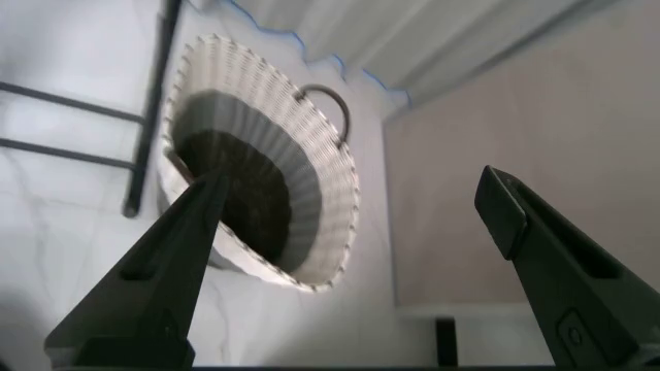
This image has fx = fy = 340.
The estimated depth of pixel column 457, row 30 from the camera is 122 cm.
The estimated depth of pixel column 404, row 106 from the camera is 160 cm.
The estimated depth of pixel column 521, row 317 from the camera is 103 cm.
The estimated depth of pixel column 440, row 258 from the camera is 113 cm.
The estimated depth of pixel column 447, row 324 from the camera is 126 cm.
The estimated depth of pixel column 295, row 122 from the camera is 76 cm.
